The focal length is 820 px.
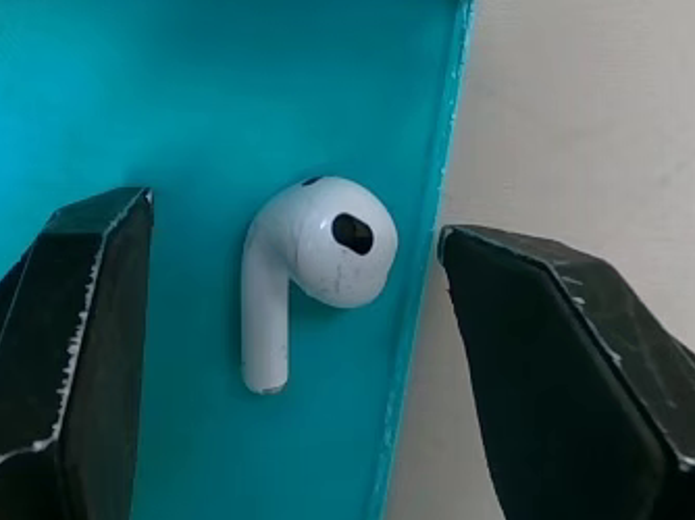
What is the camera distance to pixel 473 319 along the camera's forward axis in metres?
0.099

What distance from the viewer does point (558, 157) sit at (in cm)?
11.5

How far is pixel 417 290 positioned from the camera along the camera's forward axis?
10.9 cm

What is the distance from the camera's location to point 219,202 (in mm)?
104

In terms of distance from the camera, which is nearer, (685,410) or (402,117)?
(685,410)

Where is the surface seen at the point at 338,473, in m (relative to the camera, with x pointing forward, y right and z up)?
(0.116, -0.002, -0.029)

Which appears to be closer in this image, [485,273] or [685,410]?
[685,410]

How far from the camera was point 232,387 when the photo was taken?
0.361 ft

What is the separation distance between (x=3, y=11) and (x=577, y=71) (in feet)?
0.243

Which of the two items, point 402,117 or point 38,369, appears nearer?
point 38,369

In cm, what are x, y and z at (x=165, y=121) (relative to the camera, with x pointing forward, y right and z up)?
(10.0, -2.3, 1.7)

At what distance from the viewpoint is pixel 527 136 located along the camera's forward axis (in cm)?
11.3

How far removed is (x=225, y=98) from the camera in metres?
0.101

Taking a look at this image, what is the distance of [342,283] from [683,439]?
41mm

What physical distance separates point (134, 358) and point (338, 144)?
37 mm

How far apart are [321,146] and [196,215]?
18 millimetres

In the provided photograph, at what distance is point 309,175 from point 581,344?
0.044 m

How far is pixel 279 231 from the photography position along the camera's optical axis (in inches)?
3.92

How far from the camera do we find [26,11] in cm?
9.4

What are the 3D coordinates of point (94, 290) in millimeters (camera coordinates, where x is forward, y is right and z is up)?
(71, -22, -3)

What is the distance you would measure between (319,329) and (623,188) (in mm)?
47
